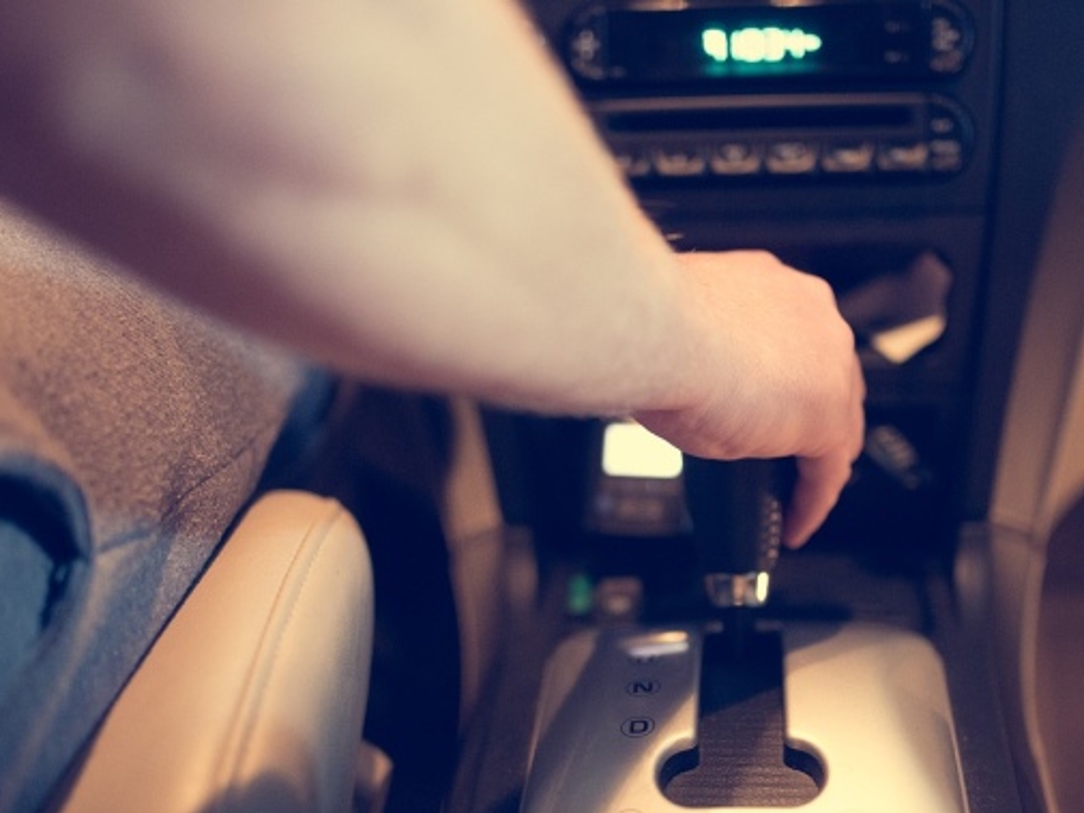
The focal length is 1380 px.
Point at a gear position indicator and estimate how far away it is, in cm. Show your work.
Pixel: (827, 723)
Endpoints: (535, 749), (951, 749)
Apparent size = 951 - 535 = 416 px
True size ≈ 13.4 cm
Depth = focal length · true size / apparent size = 1380 · 13.4 / 416 = 44.5 cm
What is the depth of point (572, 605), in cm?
51.9
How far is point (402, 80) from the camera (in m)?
0.216
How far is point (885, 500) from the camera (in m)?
0.514
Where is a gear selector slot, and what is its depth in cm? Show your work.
Pixel: (741, 730)
Endpoints: (741, 805), (743, 618)
Apparent size = √((743 - 741)² + (805 - 618)²) = 187 px
True size ≈ 6.1 cm
Depth = focal length · true size / apparent size = 1380 · 6.1 / 187 = 45.0 cm
